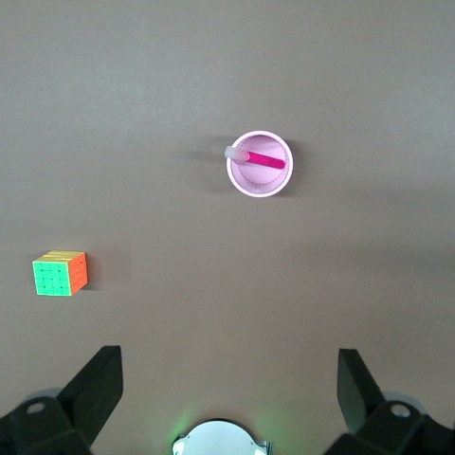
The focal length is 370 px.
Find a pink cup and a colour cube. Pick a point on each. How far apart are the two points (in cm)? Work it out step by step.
Pink cup: pixel (257, 180), depth ≈ 59.7 cm
Colour cube: pixel (59, 272), depth ≈ 59.5 cm
Difference across the image ≈ 35.6 cm
Depth difference = 59.7 - 59.5 = 0.2 cm
Distance = sqrt(difference across the image^2 + depth difference^2) = sqrt(35.6^2 + 0.2^2) = 35.6 cm
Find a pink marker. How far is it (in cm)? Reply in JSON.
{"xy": [243, 155], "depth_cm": 50.0}
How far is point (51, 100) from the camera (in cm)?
58.5
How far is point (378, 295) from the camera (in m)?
0.641
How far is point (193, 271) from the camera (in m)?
0.647
